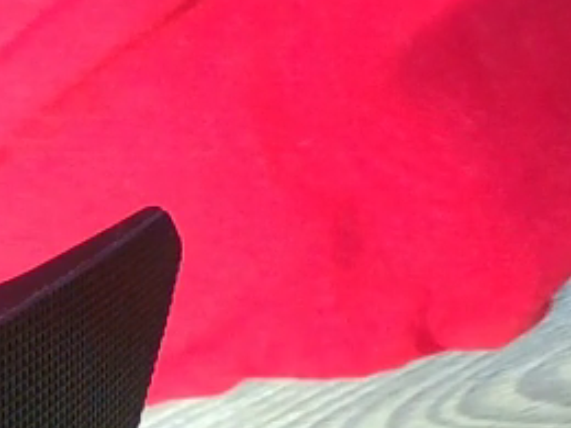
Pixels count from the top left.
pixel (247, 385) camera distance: 27.2cm.
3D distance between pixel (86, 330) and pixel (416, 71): 9.2cm.
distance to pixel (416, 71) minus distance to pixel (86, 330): 6.0cm.
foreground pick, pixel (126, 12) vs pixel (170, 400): Pixel (126, 12).
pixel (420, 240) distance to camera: 20.8cm.
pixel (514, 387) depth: 22.0cm.
